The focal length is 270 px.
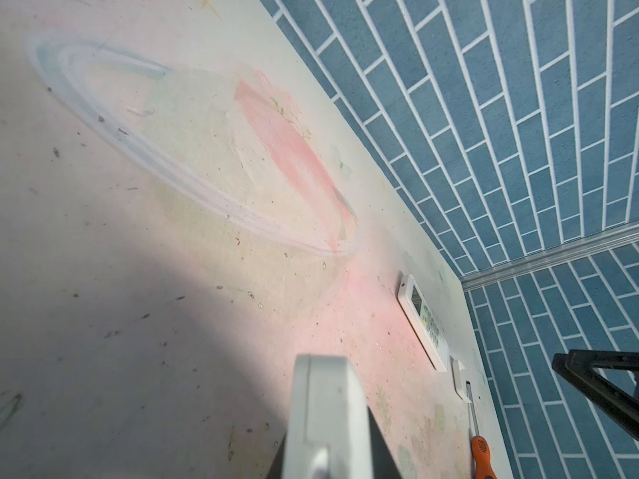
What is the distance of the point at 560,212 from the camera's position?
1.955ft

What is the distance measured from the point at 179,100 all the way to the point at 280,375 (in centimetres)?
17.8

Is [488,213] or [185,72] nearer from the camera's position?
[185,72]

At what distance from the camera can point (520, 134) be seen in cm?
47.5

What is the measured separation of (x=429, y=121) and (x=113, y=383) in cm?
51.7

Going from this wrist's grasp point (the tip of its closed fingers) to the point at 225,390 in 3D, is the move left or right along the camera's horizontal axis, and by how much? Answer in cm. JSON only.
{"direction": "left", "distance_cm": 5.1}

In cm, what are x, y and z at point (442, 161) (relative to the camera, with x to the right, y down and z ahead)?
(24.0, -14.0, 52.5)

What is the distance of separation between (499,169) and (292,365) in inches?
21.87

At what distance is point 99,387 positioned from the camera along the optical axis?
100mm

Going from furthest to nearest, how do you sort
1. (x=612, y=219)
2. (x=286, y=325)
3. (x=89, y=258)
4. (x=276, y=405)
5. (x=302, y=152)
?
(x=612, y=219)
(x=302, y=152)
(x=286, y=325)
(x=276, y=405)
(x=89, y=258)

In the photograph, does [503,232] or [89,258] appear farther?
[503,232]

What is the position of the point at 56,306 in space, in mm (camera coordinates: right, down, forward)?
(-96, 23, 101)

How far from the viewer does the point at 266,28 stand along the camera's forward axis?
0.333 meters

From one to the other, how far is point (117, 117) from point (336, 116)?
31.4cm

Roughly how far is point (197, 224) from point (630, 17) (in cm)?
57.1

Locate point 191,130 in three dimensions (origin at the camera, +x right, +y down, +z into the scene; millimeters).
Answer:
(-83, -66, 185)

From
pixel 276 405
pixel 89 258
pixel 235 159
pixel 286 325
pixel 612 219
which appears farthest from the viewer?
pixel 612 219

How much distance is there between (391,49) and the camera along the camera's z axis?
40.5 cm

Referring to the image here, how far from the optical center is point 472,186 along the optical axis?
562 millimetres

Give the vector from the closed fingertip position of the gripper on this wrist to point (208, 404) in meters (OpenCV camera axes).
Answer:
(-0.056, 0.016, 0.036)

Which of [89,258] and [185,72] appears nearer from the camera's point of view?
[89,258]

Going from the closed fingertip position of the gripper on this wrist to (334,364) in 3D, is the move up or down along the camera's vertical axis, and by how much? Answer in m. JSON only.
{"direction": "up", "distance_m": 0.027}

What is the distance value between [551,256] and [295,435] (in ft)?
2.899

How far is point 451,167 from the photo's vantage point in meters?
0.535

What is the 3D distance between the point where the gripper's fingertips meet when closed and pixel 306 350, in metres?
0.100

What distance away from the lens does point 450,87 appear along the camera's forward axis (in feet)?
1.416

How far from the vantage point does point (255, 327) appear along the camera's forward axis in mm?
163
